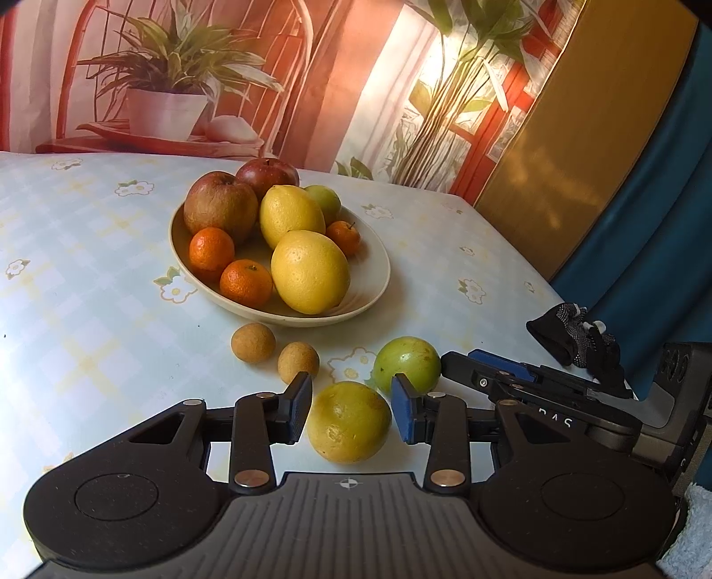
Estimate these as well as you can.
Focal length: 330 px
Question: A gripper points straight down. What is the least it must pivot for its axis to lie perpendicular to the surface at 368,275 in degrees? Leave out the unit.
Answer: 41

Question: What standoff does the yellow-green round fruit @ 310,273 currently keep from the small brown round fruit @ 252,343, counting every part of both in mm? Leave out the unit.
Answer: 25

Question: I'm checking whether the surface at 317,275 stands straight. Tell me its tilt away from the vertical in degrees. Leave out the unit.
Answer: 41

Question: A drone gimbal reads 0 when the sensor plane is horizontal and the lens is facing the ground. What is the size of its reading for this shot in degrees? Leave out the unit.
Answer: 52

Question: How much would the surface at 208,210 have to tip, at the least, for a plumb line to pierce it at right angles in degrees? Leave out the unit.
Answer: 65

